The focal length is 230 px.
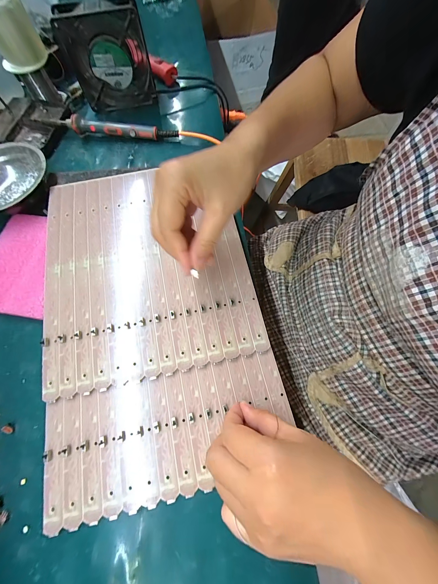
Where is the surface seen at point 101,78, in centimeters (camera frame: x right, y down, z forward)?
(-19.3, -35.0, 38.0)

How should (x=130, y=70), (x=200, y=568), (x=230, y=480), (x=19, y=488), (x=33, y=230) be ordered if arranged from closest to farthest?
(x=230, y=480)
(x=200, y=568)
(x=19, y=488)
(x=33, y=230)
(x=130, y=70)

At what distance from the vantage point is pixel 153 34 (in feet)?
1.75

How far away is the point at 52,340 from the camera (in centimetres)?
25.4

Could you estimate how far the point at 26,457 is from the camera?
0.743ft

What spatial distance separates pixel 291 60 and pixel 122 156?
2.532ft

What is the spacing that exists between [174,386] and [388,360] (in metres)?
0.23

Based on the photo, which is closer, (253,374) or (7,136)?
(253,374)

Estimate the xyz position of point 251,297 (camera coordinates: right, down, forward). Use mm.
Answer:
(38, 6, 272)

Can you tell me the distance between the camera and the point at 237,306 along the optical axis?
26.9 centimetres

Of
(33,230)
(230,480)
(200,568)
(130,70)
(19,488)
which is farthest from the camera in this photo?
(130,70)

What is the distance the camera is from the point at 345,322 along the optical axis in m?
0.28

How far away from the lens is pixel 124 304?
0.879 ft

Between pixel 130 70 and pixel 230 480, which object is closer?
pixel 230 480

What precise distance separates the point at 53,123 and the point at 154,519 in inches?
21.94

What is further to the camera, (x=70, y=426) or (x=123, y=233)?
(x=123, y=233)

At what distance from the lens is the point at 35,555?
19.9cm

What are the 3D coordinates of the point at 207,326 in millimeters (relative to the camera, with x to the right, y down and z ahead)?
(-12, 38, 261)

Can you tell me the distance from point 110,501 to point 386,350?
1.017 feet

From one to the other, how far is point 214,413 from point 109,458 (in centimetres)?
10.7

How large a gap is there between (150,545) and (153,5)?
104.8cm

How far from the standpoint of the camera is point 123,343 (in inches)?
9.97

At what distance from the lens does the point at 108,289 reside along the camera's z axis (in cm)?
27.4
